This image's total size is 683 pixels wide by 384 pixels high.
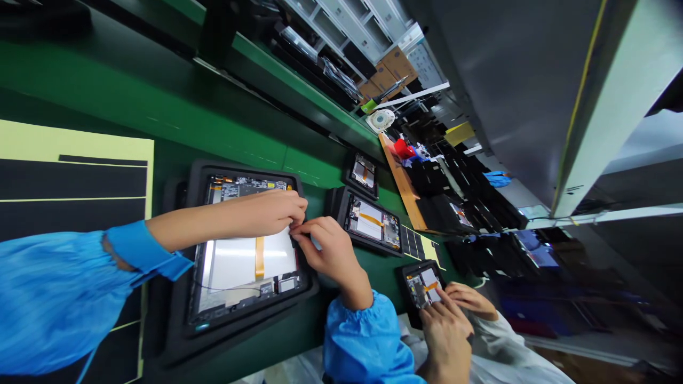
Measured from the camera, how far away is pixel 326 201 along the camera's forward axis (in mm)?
389

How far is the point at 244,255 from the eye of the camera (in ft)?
0.652

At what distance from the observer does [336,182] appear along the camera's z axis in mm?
467

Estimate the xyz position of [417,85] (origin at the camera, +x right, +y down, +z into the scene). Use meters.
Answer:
(1.774, -2.920, 3.526)

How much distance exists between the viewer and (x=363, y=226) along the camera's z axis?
0.377 metres

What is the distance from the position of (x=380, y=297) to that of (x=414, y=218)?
1.569 feet

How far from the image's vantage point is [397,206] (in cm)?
67.5

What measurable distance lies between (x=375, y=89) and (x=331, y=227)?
127.79 inches

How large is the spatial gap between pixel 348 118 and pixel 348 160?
17.63 inches

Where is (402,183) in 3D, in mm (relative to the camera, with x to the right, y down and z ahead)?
(305, -27, 739)

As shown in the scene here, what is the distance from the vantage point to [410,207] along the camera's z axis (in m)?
0.684

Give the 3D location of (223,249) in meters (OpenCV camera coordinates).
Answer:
(-0.126, 0.092, 0.189)

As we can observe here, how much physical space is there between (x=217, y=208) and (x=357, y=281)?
0.221 meters

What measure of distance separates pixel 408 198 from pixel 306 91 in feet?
2.366

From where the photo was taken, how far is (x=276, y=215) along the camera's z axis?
19.1 centimetres

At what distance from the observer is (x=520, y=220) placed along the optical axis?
0.655 metres

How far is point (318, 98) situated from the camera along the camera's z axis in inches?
28.04

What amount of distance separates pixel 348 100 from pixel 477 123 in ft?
2.371

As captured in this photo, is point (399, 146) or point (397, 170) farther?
point (399, 146)
